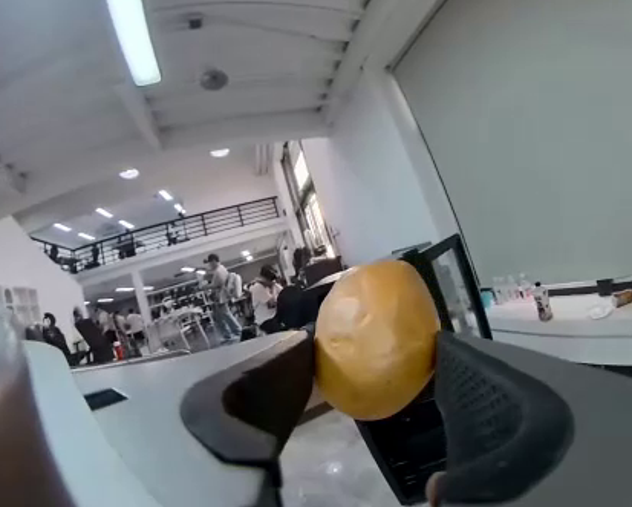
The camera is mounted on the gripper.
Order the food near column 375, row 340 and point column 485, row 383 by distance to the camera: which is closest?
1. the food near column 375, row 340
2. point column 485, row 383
2

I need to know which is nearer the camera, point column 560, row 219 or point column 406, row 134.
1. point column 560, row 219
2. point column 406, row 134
1

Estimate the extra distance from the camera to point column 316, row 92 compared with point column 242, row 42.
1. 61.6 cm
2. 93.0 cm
2

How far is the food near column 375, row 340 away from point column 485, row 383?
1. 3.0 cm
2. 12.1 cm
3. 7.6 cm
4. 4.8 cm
4

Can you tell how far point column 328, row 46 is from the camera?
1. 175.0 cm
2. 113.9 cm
1

